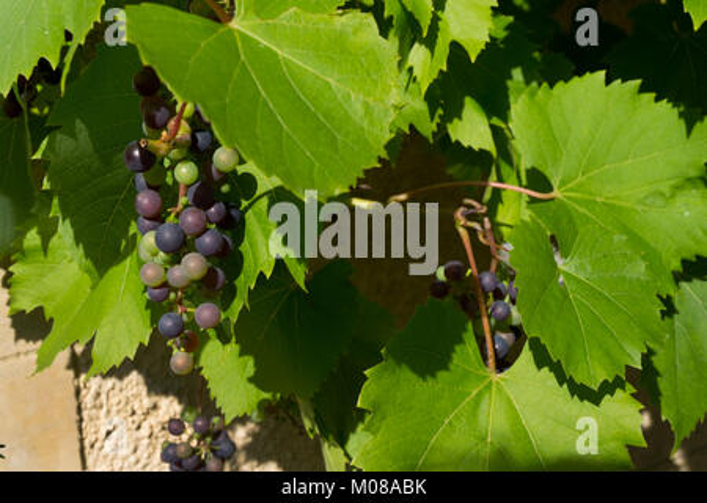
(1) Please report the distance between the lens and the bunch of grapes @ column 187, row 220. (Unit: centimeters) Round it. Write numbers in words.
Solution: forty-eight centimetres
(2) What is the depth value of the vine stem @ column 476, row 288? (Unit: centimeters) Round it. Write numbers in words.
Solution: fifty-eight centimetres
(3) Give an estimate of the overall length of the large grape leaf @ column 479, row 407. (Unit: centimeters) Round it. Write numbers in words.
Solution: fifteen centimetres
(4) Work out how long the bunch of grapes @ column 187, row 220 is. (Unit: centimeters) Round it. Write numbers in words.
Solution: fourteen centimetres
(5) What's the 3D distance the bunch of grapes @ column 187, row 220 to the vine stem @ column 476, row 288? (Unit: centimeters) Round it. Write numbers in words.
Solution: seventeen centimetres
(6) How much does the vine stem @ column 476, row 288 measure along its longest side? (Unit: centimeters) Round it. Write numbers in words.
Solution: nine centimetres
